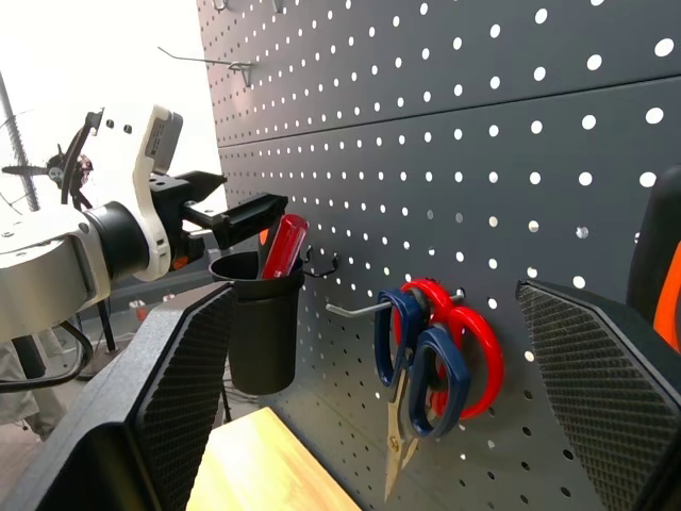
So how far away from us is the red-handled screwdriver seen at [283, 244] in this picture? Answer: In camera coordinates, the red-handled screwdriver seen at [283, 244] has a depth of 34.5 centimetres.
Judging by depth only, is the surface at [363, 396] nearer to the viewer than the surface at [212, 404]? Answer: no
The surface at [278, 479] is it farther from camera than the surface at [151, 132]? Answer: yes
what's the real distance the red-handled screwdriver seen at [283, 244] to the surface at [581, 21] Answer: The real-world distance between the red-handled screwdriver seen at [283, 244] and the surface at [581, 21] is approximately 24.3 centimetres.
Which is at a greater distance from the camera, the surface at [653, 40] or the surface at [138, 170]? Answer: Of the surface at [653, 40] and the surface at [138, 170], the one with the larger depth is the surface at [138, 170].
